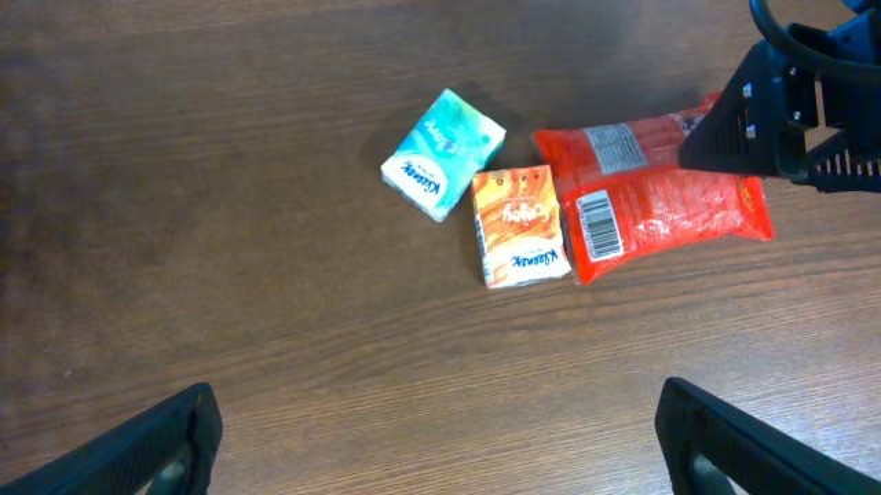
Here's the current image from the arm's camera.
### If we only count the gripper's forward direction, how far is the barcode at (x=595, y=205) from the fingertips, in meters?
around 0.203 meters

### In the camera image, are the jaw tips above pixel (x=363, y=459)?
yes

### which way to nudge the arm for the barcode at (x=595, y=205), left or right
right

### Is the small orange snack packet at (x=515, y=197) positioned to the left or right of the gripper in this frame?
right

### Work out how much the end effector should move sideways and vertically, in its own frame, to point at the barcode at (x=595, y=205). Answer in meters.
0.101 meters to the right; 0.031 meters down

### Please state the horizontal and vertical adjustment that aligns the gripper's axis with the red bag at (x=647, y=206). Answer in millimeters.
135 millimeters to the right; 31 millimeters down

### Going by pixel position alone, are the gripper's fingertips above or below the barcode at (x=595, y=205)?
below

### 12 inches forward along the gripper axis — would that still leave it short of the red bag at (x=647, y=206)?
no

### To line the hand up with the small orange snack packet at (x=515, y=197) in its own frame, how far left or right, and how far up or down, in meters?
0.049 meters to the right; 0.026 meters down

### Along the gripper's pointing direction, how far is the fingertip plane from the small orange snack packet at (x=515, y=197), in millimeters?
around 206 millimeters

